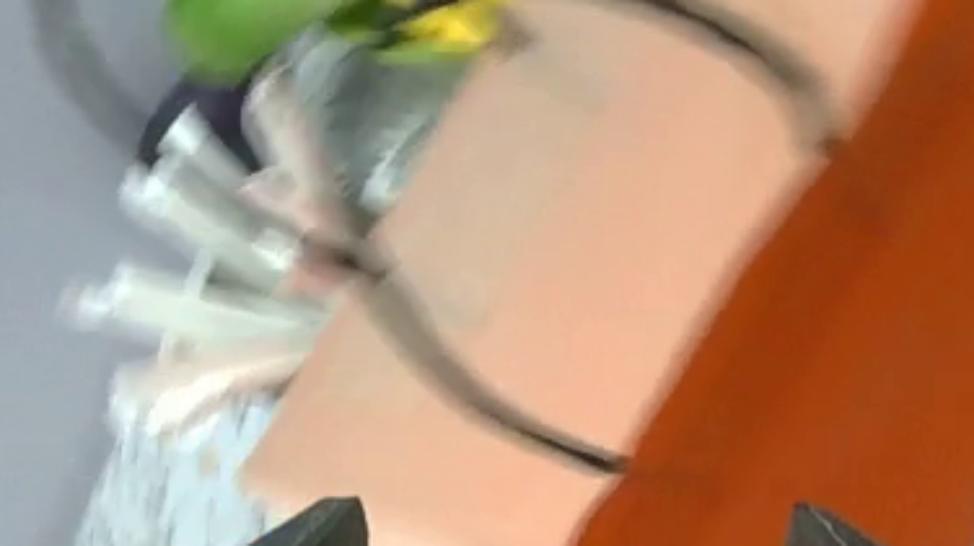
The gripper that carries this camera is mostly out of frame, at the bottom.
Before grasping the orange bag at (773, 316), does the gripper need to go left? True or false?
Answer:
False.
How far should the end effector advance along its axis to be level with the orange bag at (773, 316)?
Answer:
Approx. 3.0 inches.
